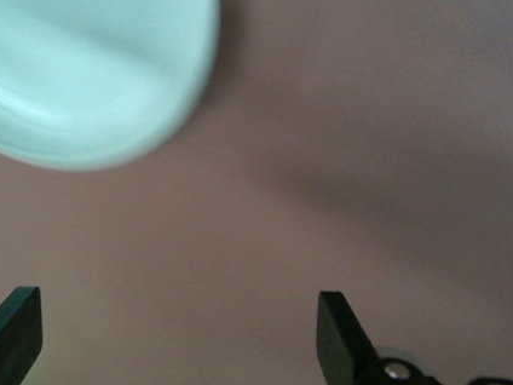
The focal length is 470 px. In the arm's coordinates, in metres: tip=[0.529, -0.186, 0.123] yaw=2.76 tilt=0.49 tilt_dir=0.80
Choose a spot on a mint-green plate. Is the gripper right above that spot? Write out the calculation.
Mint-green plate: at (62, 86)
Spot straight below the gripper: (234, 135)
Offset right in the image ≈ -0.099 m
Offset up in the image ≈ 0.027 m
Image right, in the arm's axes = (cos(yaw), sin(yaw)) = (cos(2.76), sin(2.76)) = (-0.928, 0.372)
Image up, in the arm's axes = (-sin(yaw), cos(yaw)) = (-0.372, -0.928)
Move = offset right × image right + offset up × image up = -0.099 × (-0.928, 0.372) + 0.027 × (-0.372, -0.928) = (0.082, -0.062) m
Goal = tip + move = (0.529, -0.186) + (0.082, -0.062) = (0.611, -0.248) m
Distance to move = √(0.082² + (-0.062)²) = 0.103 m
Lined up (within 0.02 m)? 0.103 ≥ 0.02, so no
